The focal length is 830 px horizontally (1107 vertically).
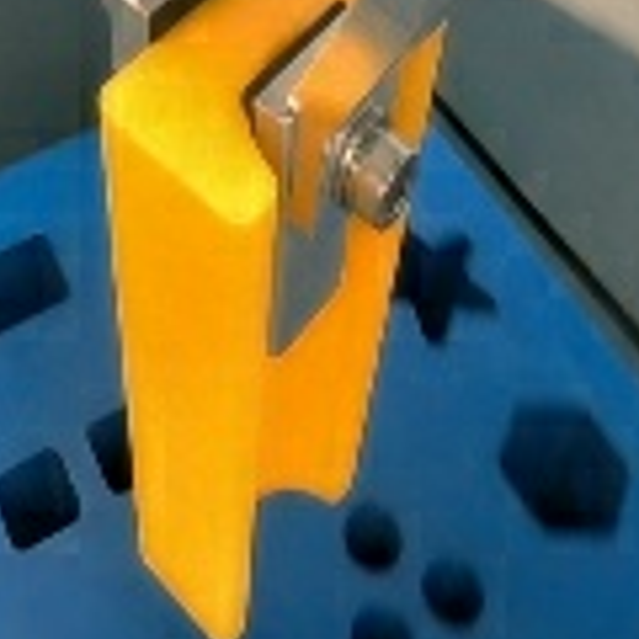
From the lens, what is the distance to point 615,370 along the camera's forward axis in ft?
1.00

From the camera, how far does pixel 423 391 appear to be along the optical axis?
28.9 centimetres

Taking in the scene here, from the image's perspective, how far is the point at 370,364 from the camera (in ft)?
0.57

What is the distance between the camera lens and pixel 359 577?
9.82 inches

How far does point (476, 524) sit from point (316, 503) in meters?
0.05

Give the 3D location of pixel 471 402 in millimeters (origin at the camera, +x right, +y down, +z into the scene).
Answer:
(50, 21, 289)

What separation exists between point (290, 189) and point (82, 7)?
0.29 metres

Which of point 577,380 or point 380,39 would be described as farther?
point 577,380

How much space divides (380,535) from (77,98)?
8.90 inches

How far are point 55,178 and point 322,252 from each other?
8.38 inches

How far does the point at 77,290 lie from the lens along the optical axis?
0.29 metres

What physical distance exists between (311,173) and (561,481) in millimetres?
222

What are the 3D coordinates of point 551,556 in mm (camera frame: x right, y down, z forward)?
(70, 55, 263)

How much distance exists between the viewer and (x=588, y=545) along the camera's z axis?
0.27m

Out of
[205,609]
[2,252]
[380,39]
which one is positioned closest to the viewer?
[380,39]

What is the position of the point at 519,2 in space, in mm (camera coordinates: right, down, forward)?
(89, -107, 408)

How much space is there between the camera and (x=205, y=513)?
0.513ft

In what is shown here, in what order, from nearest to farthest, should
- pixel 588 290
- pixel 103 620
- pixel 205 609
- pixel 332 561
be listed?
pixel 205 609 < pixel 103 620 < pixel 332 561 < pixel 588 290

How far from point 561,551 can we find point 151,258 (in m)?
0.18

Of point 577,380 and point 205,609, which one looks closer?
point 205,609

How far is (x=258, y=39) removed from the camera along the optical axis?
0.13 m

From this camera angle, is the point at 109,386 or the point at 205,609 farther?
the point at 109,386

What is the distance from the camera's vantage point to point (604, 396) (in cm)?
29.9
